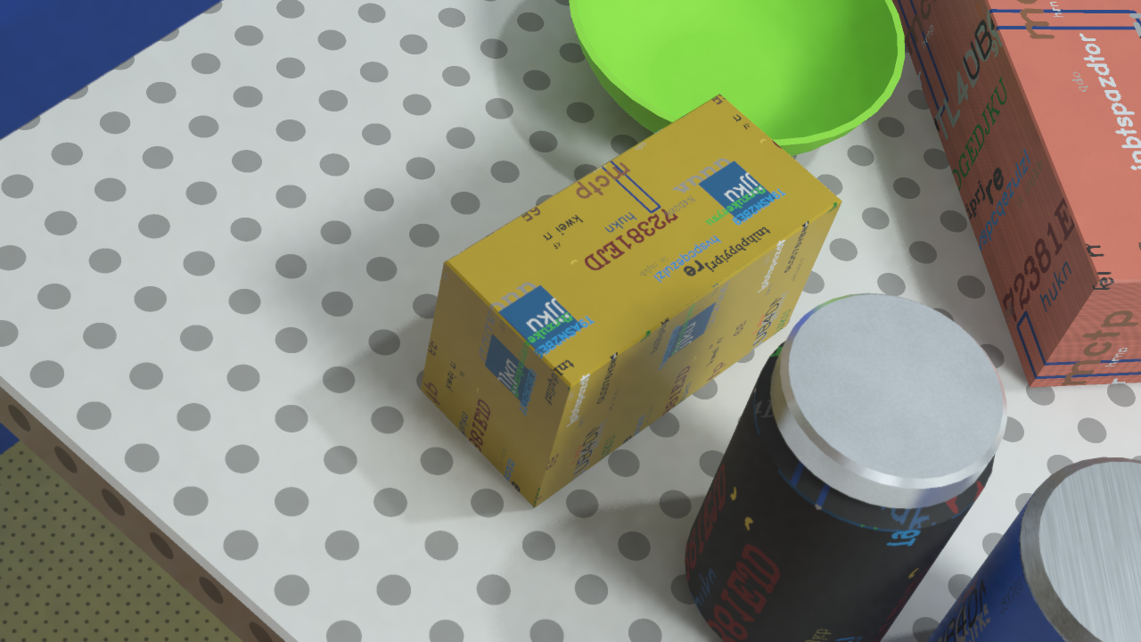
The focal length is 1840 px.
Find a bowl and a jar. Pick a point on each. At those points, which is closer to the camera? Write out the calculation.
Bowl: at (747, 61), depth ≈ 76.4 cm
Jar: at (845, 473), depth ≈ 51.2 cm
Comparison: 51.2 < 76.4
Answer: jar
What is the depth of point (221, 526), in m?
0.601
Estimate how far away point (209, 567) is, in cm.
59.2
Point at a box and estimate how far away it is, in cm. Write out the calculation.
Position in the image: (622, 295)
Edges: (446, 415), (797, 162)
Apparent size = √((797 - 446)² + (415 - 162)²) = 433 px
Actual size ≈ 15.0 cm
Depth = focal length × actual size / apparent size = 1840 × 15.0 / 433 = 63.7 cm
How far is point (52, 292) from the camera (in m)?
0.643
